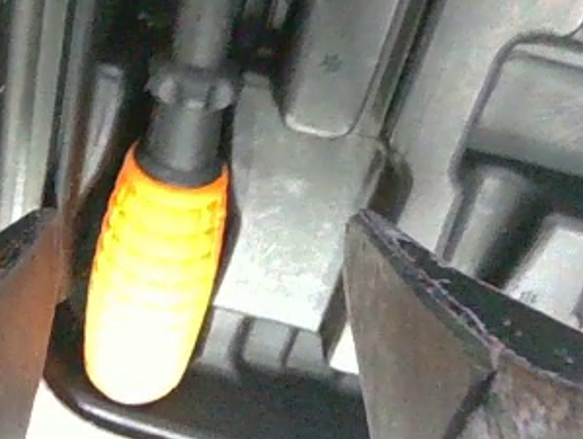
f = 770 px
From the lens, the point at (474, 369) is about 8.3 centimetres away.
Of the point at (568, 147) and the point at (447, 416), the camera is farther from the point at (568, 147).
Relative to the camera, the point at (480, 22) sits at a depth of 13.0 centimetres.
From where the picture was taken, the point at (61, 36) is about 12.7 centimetres away.
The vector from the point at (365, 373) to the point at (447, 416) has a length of 4.6 centimetres.
